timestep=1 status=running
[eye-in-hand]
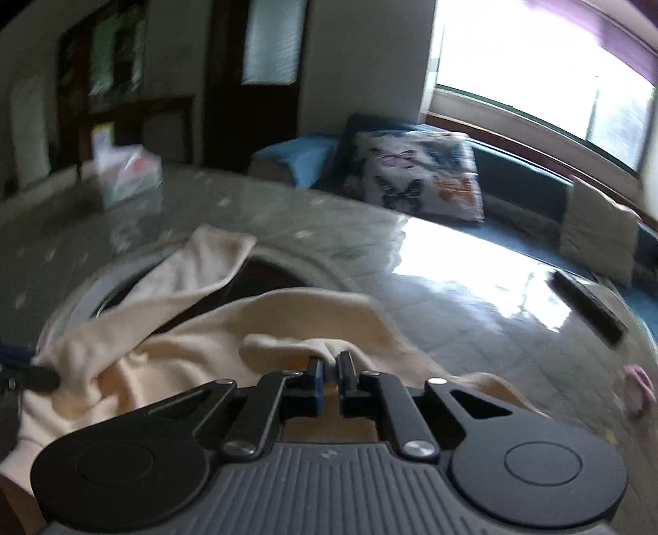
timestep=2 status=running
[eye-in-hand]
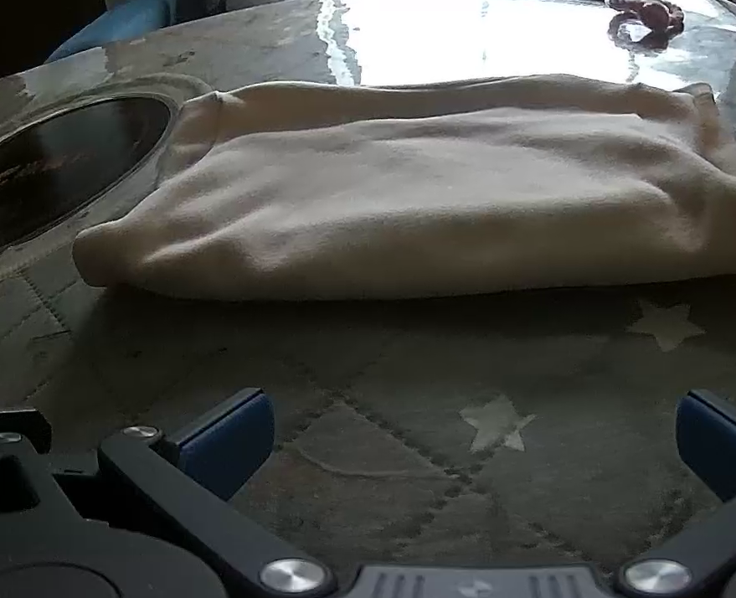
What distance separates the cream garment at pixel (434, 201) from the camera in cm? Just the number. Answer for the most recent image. 22.7
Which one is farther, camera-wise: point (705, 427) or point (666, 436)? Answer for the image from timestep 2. point (666, 436)
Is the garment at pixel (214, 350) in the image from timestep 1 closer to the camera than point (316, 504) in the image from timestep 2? no
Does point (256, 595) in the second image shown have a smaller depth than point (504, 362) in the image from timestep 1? yes
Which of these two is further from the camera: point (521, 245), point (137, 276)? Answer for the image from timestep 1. point (521, 245)
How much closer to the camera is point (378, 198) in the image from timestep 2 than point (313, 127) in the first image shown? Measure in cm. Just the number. 159.2
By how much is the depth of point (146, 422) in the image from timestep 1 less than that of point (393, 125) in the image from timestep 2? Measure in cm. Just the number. 23.1
